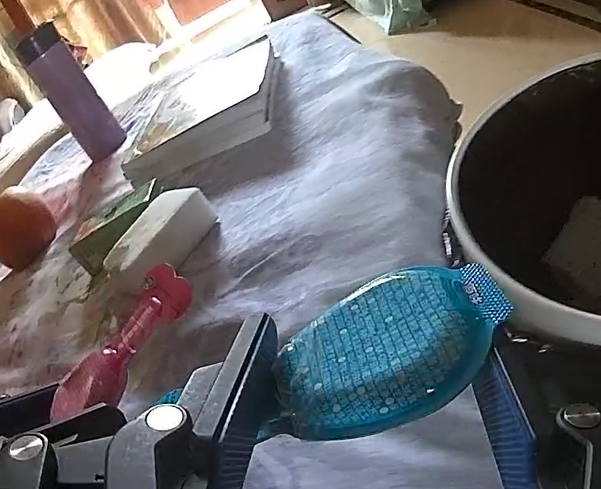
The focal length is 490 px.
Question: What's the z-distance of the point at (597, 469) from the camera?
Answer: ~5.9 centimetres

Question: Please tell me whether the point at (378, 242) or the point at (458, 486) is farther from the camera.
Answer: the point at (378, 242)

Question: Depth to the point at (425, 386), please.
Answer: ~9.5 centimetres

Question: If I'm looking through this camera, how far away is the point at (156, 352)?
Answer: ~25.8 centimetres

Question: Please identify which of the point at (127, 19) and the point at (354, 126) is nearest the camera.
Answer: the point at (354, 126)

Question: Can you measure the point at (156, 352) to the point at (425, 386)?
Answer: ~19.7 centimetres

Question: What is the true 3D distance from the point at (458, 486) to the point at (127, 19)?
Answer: ~363.9 centimetres

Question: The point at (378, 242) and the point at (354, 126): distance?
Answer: ~12.0 centimetres

